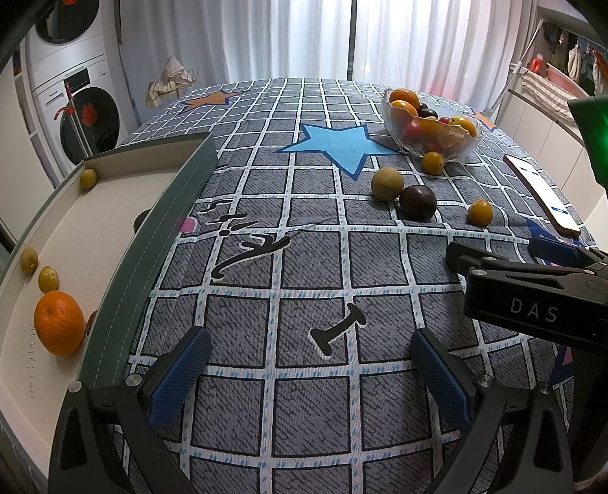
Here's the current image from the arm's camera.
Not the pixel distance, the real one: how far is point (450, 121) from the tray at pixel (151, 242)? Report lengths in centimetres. Approximately 29.3cm.
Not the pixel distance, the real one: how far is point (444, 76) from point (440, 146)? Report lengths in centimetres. Approximately 166.3cm.
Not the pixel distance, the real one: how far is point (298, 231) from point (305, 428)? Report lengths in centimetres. Approximately 11.4cm.
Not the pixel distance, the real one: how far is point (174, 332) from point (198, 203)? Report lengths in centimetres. Approximately 10.7cm.
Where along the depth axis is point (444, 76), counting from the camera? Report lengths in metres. Depth: 1.151m.
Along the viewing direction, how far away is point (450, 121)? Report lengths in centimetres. About 20.3cm from the camera.
